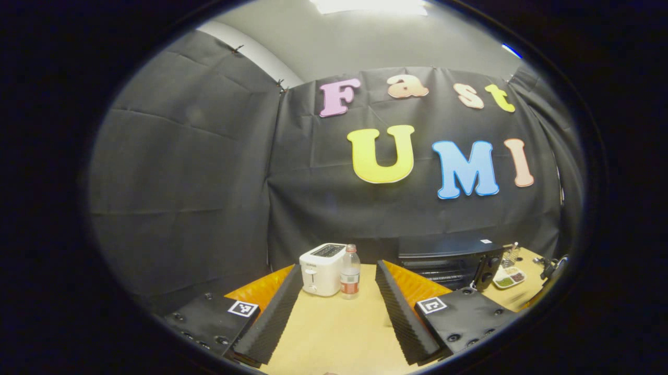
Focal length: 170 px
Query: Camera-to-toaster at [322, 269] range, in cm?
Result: 48.3 centimetres
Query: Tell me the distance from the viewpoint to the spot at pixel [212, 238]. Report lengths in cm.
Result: 57.1 centimetres
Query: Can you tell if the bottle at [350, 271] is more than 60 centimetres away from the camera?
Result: nope
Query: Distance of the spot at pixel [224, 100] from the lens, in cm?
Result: 65.4 centimetres
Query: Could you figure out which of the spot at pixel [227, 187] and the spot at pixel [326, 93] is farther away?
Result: the spot at pixel [326, 93]
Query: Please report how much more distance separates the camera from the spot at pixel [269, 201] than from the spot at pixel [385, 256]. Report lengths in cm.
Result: 16.9 centimetres
